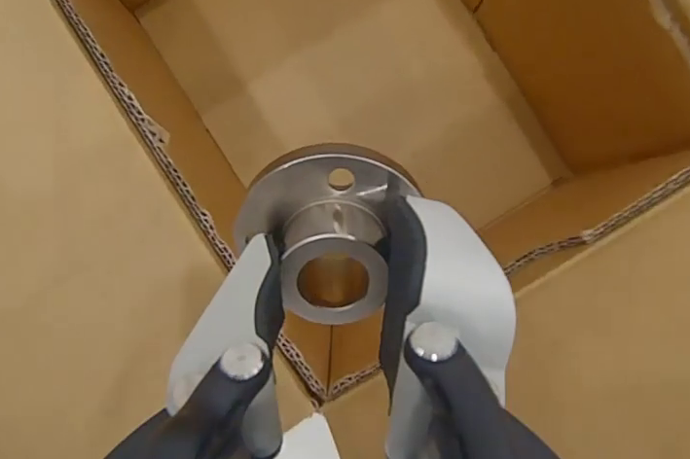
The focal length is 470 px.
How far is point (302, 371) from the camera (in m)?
0.21
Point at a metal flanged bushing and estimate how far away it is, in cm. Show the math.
Pixel: (322, 197)
Edge pixels: (293, 312), (347, 144)
Apparent size = sqrt((347 - 293)^2 + (312 - 144)^2) = 176 px
Physical size: about 5.1 cm
Distance from the camera = focal length * physical size / apparent size = 470 * 5.1 / 176 = 13.6 cm
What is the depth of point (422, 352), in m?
0.09
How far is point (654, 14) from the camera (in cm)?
20.5
